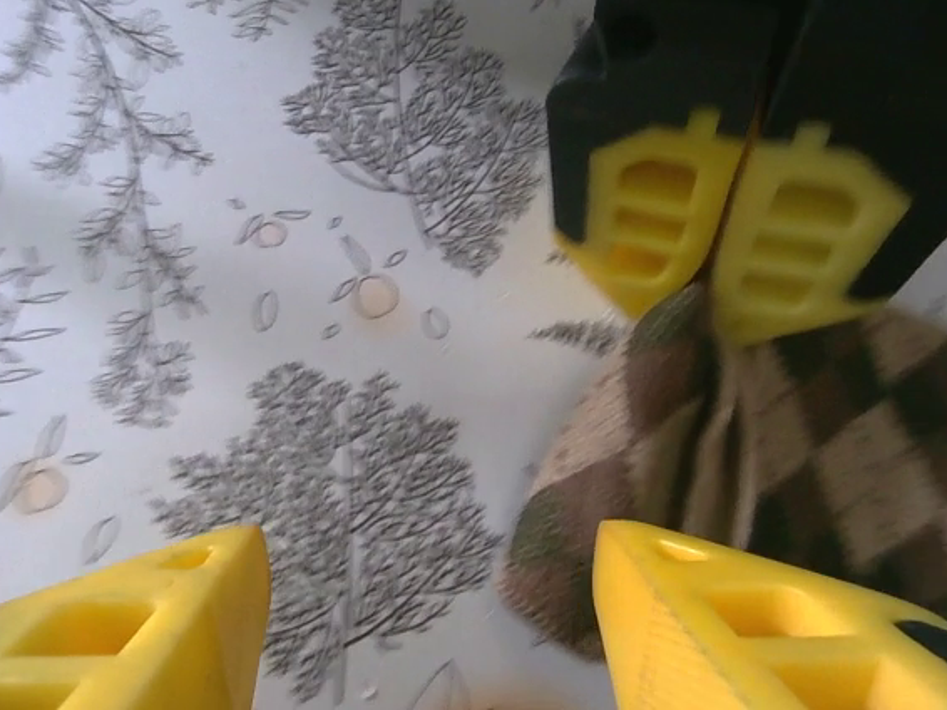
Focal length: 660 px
From the end effector fingertips to the argyle sock seen at (788,442) it is eight centimetres.
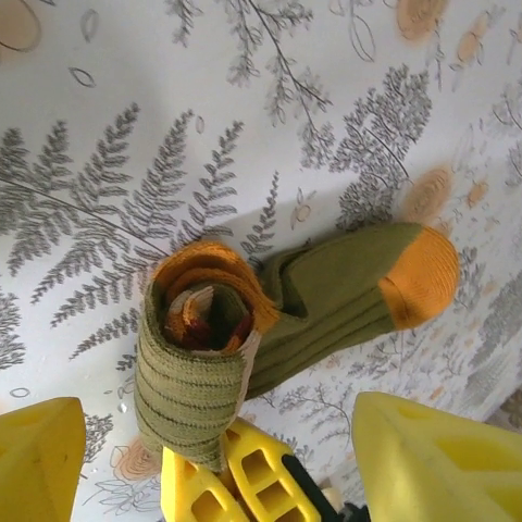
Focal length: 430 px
From the end effector fingertips to the olive green knitted sock seen at (317,294) it is twelve centimetres.
